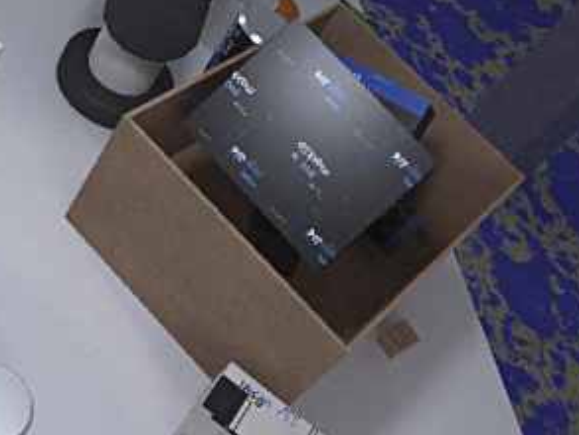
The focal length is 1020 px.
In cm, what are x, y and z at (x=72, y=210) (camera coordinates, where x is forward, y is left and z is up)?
(105.3, 22.6, 0.7)

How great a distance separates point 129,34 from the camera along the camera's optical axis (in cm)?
107.7

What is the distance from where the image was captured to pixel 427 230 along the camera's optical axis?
1311mm

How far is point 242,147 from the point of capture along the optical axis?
1.005 m

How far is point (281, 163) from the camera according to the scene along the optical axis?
3.288 feet

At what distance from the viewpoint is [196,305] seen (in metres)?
1.005

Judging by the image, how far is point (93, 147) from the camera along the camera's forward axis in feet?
3.751

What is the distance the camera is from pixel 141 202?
3.240ft

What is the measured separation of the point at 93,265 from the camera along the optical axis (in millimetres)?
1049

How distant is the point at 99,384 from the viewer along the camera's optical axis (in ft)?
3.190

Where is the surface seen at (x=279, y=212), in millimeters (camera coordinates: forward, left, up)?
(999, 10, 5)

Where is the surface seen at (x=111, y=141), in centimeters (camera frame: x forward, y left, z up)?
(97.5, 17.1, 7.3)
